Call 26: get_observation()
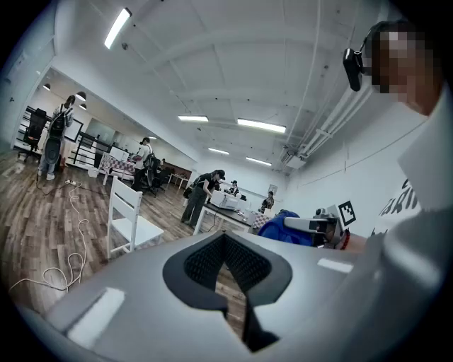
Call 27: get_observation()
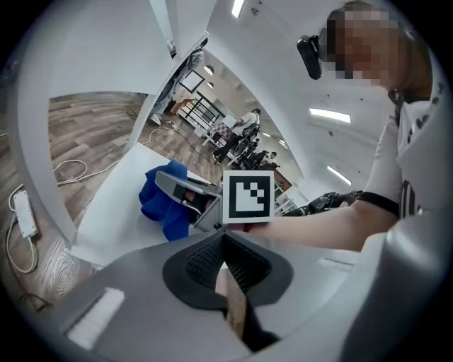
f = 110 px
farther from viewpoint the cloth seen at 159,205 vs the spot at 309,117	the spot at 309,117
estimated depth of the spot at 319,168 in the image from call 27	15 feet
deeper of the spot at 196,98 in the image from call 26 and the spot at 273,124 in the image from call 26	the spot at 196,98 in the image from call 26
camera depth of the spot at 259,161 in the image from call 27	12 feet
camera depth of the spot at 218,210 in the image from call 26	5 feet
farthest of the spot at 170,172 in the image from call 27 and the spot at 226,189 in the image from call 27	the spot at 170,172 in the image from call 27
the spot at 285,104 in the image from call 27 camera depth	10 feet
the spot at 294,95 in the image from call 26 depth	6 feet
